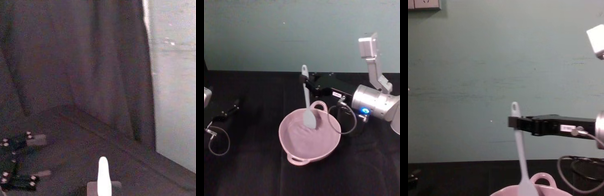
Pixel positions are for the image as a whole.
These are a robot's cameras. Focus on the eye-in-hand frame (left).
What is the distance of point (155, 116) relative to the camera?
925 millimetres

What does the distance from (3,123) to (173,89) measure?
61.9cm

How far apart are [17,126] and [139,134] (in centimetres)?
48.5

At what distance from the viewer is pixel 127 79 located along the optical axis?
0.87m

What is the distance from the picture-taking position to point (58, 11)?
0.76 meters

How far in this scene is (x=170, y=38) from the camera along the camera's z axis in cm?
76.5

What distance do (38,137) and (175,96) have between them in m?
0.57

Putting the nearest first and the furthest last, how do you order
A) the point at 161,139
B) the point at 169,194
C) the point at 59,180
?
the point at 169,194, the point at 59,180, the point at 161,139

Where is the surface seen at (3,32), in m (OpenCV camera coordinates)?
(-0.303, -0.209, 0.718)

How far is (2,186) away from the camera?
33.3 centimetres

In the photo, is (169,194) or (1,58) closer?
(169,194)

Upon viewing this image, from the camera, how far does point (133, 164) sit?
1.599 feet

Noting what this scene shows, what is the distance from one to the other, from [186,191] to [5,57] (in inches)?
25.54

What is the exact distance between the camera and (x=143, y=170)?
465mm

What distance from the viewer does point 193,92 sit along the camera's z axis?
0.75m

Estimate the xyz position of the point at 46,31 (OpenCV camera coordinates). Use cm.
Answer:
(-17.5, -22.6, 77.1)

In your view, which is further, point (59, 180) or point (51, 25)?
point (51, 25)

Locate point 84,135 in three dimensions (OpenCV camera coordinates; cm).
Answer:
(-4.0, 10.5, 64.3)

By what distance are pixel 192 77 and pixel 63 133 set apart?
17.47 inches

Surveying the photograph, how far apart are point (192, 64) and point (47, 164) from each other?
52.7 cm

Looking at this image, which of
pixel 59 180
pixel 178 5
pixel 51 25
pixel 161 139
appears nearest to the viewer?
pixel 59 180

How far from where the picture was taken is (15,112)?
0.81 m

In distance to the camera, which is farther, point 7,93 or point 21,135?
point 7,93
